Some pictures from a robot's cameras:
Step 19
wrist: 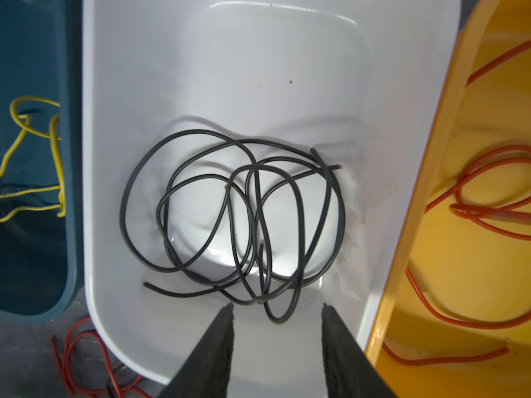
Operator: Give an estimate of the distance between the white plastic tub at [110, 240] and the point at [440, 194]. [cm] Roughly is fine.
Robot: roughly 22 centimeters
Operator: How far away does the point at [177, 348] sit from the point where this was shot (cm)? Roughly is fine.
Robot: roughly 16 centimeters
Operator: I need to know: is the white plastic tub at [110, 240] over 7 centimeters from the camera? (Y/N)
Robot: Y
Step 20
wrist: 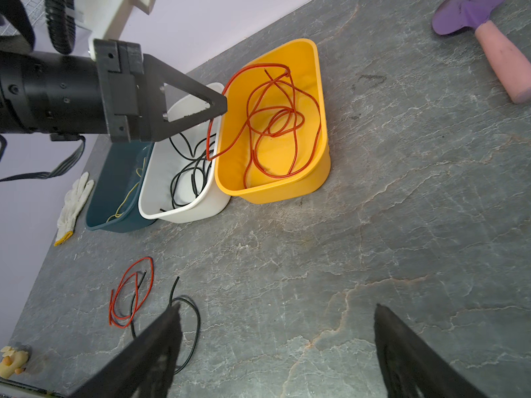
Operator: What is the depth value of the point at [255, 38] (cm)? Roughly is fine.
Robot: roughly 54 centimeters
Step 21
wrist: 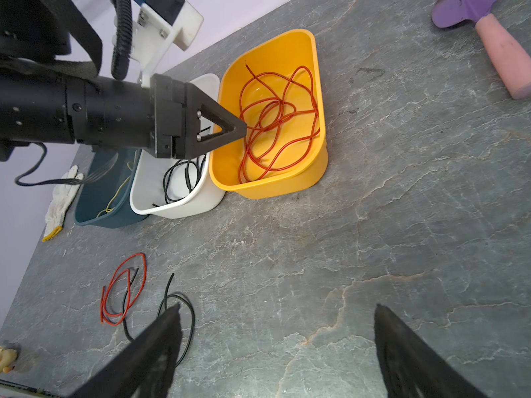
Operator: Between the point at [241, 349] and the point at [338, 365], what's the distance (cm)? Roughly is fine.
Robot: roughly 11 centimeters
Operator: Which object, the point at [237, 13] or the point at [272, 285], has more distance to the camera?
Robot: the point at [237, 13]
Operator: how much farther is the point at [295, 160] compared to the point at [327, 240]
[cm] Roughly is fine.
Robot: roughly 6 centimeters
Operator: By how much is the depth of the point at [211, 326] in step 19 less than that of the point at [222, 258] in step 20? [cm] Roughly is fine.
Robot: 26 centimeters
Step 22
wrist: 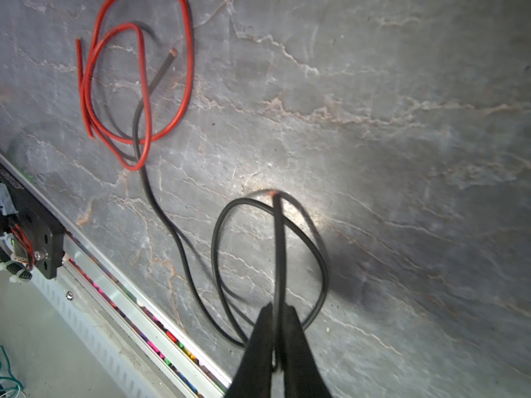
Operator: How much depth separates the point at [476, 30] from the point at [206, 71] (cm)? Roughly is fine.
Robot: roughly 5 centimeters
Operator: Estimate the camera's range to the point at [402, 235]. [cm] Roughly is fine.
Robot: roughly 9 centimeters
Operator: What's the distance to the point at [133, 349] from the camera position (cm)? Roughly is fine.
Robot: roughly 22 centimeters
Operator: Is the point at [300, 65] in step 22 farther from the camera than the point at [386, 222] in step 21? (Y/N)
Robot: N
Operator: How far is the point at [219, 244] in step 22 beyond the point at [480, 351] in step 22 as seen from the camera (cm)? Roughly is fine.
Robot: roughly 5 centimeters
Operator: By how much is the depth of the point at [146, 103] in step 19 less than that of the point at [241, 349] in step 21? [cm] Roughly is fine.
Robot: 13 centimeters
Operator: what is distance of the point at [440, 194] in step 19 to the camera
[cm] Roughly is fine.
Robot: roughly 15 centimeters
